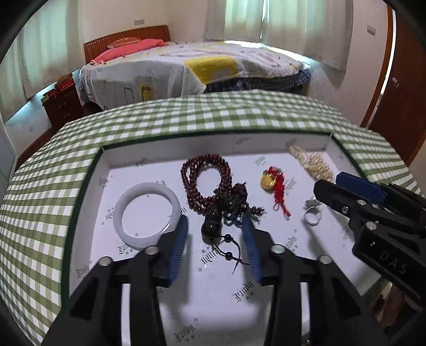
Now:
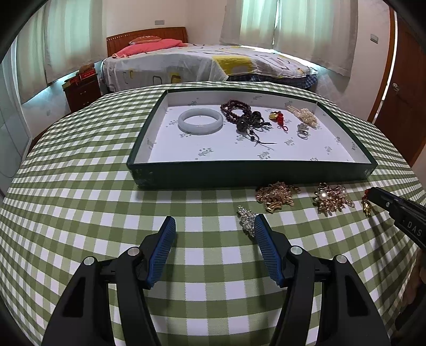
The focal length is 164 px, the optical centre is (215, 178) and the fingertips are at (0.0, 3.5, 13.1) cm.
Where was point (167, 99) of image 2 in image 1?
[105, 159]
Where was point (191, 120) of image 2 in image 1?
[134, 211]
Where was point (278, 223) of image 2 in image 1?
out of view
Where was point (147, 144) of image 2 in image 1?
[78, 273]
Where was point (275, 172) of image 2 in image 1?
out of view
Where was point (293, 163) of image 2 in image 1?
out of view
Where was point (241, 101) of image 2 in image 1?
[217, 152]
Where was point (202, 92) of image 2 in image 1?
[152, 144]
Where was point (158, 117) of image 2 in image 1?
[91, 203]
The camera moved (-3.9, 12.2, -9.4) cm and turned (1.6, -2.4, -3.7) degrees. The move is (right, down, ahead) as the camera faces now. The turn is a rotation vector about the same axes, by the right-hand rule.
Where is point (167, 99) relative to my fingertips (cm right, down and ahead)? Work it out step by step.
Same point in image 1: (105, 159)
Lens distortion: too large to triangulate
Depth by eye ≈ 27.5 cm
Right of the camera ≈ -9.1 cm
Down from the camera ≈ -15.0 cm
From the fingertips = (right, down, depth) − fingertips = (-9.1, -15.0, 27.5) − (0.0, 3.5, 13.1) = (-9.1, -18.5, 14.4) cm
Between the fingers? no
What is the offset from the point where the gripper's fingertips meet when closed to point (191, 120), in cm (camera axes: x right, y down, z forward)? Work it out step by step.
Same point in image 1: (134, 211)
Lens distortion: significant, but it mostly cancels in the depth
Without the rotation = (134, 211) rotated by (-1.6, 2.4, 3.7) degrees = (140, 210)
Parallax in y = 210 − 120 = 90 px
Pixels from centre = 210 − 178 = 32 px
Depth = (focal length × move down − pixels from centre × move ahead) ÷ parallax = (164 × 12.2 − 32 × (-9.4)) ÷ 90 = (2000.8 − (-300.8)) ÷ 90 = 2301.6 ÷ 90 = 25.6 cm
Right of the camera ≈ -4.0 cm
Down from the camera ≈ -9.6 cm
From the fingertips = (right, down, depth) − fingertips = (-4.0, -9.6, 25.6) − (0.0, 3.5, 13.1) = (-4.0, -13.1, 12.5) cm
Between the fingers? no
